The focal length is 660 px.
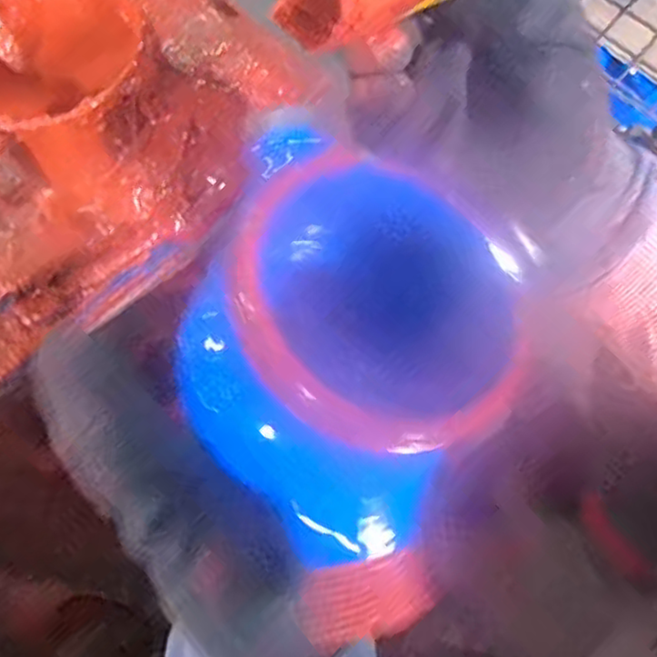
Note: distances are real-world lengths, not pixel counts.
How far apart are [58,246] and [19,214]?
0.138 feet

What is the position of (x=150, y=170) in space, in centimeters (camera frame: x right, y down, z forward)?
(-12.5, -11.2, 45.2)

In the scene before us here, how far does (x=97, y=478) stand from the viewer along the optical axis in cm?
17.7

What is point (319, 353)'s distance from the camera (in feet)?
0.498

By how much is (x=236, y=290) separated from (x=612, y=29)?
64.1 centimetres

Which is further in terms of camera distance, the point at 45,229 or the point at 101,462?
the point at 45,229

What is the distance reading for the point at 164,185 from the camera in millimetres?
459

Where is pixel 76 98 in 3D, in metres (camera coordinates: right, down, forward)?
(-0.172, -0.157, 0.434)

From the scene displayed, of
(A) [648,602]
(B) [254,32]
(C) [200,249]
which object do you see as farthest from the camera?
(A) [648,602]

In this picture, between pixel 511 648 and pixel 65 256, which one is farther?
pixel 511 648

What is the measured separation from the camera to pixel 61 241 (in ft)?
1.508

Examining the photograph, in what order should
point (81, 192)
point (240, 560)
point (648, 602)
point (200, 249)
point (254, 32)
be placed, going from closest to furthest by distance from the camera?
point (240, 560)
point (81, 192)
point (200, 249)
point (254, 32)
point (648, 602)

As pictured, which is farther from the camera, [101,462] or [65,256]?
[65,256]

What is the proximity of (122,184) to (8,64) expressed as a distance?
107mm

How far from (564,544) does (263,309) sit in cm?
67.4

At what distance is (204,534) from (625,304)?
0.198m

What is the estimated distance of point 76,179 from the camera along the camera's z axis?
0.448m

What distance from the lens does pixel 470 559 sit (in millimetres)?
728

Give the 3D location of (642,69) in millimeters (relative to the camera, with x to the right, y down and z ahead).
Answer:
(306, -253, 626)

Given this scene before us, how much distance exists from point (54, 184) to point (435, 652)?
56.8 cm

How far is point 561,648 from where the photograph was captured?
0.703 meters

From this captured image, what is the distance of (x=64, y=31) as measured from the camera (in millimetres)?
433

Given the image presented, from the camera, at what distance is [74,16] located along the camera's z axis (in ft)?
1.426
